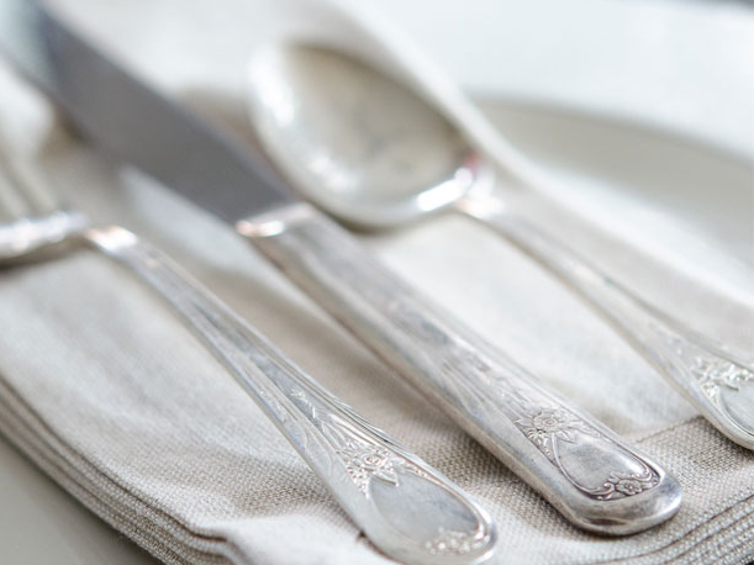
Relative to the camera, the knife handle at (468, 379) sits at a depth of 0.359 meters.
From the lens, the silver knife is about 0.394 meters away.
